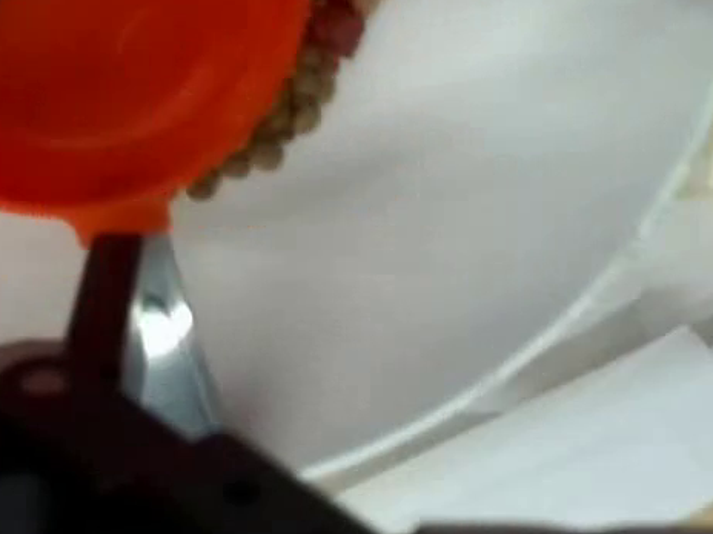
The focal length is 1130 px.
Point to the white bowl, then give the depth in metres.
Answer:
(555, 57), 0.203 metres

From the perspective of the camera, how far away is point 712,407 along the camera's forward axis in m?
0.293

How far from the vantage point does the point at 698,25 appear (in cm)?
18.6

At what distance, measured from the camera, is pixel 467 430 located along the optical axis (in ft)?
0.947

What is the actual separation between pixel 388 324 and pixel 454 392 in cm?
1.7

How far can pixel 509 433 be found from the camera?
0.288 meters

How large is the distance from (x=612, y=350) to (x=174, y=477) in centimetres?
21.9

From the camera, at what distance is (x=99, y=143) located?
7.71 inches

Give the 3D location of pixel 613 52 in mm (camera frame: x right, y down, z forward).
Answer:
(44, -37, 197)

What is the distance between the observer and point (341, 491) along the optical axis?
0.291 metres

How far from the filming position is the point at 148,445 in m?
0.101

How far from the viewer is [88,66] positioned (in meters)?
0.193

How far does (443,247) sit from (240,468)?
0.385 feet

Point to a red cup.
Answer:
(157,26)

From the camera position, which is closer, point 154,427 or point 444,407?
point 154,427

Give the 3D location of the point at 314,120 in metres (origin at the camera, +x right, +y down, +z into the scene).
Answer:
(-0.008, -0.028, 0.216)

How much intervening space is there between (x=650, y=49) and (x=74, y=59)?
0.099 meters

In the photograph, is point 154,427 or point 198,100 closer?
point 154,427

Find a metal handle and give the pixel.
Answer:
(174, 335)
